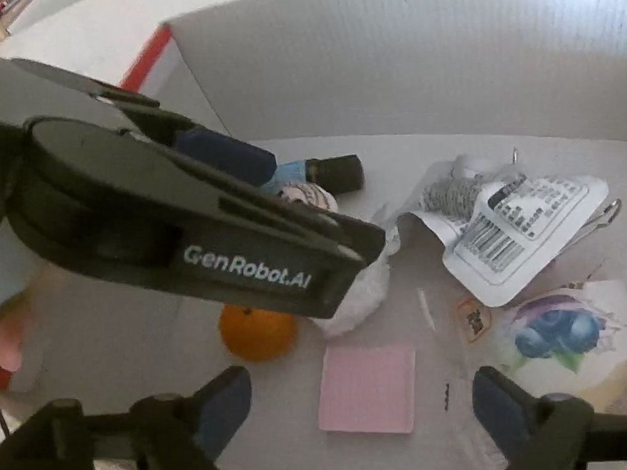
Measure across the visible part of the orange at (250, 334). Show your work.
Physical size ~ 3.7 cm
Opposite edges: (219, 329), (294, 341)
Size in the image = sqrt((294 - 219)**2 + (341 - 329)**2) = 76 px
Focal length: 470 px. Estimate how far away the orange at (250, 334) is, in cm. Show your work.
Depth = focal length * physical size / size in the image = 470 * 3.7 / 76 = 22.9 cm
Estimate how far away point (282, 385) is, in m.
0.22
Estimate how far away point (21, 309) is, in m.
0.12
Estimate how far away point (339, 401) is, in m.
0.21
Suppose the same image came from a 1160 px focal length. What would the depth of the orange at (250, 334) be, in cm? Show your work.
Depth = focal length * physical size / size in the image = 1160 * 3.7 / 76 = 56.5 cm
